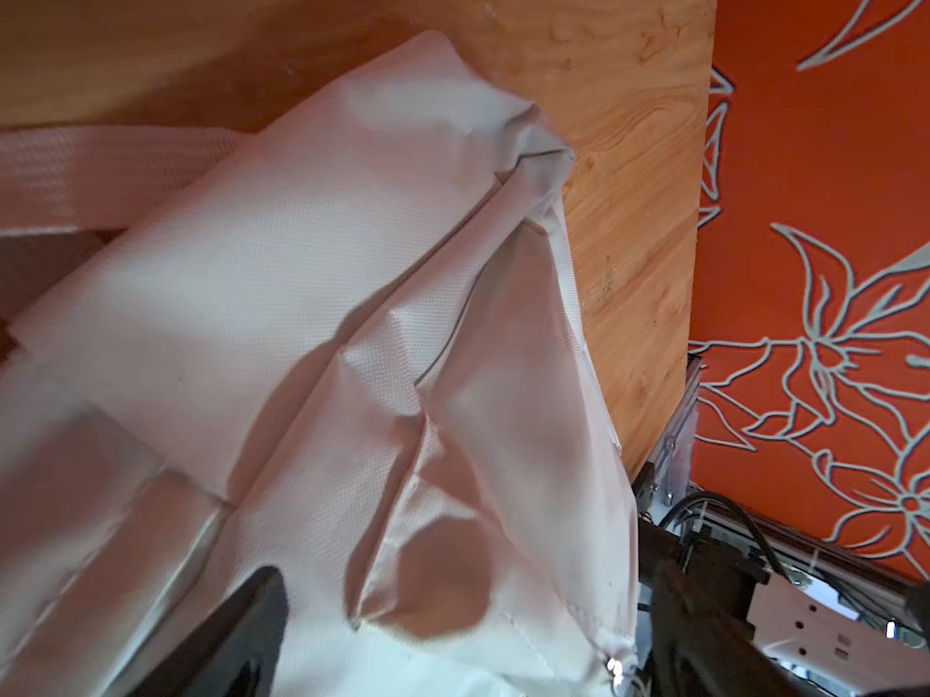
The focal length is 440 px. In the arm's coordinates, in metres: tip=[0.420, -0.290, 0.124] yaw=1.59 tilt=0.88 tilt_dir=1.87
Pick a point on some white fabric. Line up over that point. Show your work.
White fabric: at (326, 263)
Where the gripper would land: (254, 445)
Offset right in the image ≈ 0.021 m
Offset up in the image ≈ 0.060 m
Image right, in the arm's axes = (cos(yaw), sin(yaw)) = (cos(1.59), sin(1.59)) = (-0.019, 1.000)
Image up, in the arm's axes = (-sin(yaw), cos(yaw)) = (-1.000, -0.019)
Move = offset right * image right + offset up * image up = 0.021 * (-0.019, 1.000) + 0.060 * (-1.000, -0.019) = (-0.060, 0.020) m
Target = tip + move = (0.420, -0.290) + (-0.060, 0.020) = (0.360, -0.270) m
Distance to move = sqrt((-0.060)^2 + 0.020^2) = 0.063 m
Lined up to begin with (within 0.02 m)? 0.063 >= 0.02, so no
